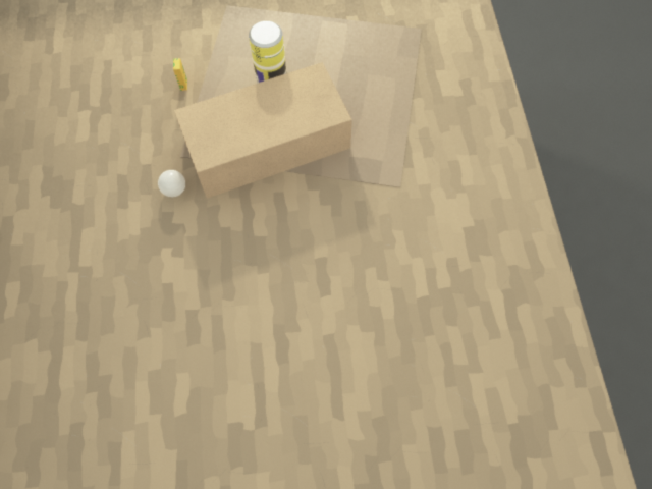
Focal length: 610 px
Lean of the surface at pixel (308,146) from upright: 0 deg
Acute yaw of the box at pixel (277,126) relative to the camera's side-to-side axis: 22 deg
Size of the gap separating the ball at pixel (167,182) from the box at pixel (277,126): 22 millimetres
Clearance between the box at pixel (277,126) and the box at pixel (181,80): 98 millimetres
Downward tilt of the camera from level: 66 deg
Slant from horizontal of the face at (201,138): 0 deg
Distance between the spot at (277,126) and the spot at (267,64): 113 millimetres
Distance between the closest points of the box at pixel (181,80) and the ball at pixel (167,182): 178 millimetres
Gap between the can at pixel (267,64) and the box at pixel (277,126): 17 millimetres
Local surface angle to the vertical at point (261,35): 90 deg
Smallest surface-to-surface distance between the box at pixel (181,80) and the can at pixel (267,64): 123 millimetres
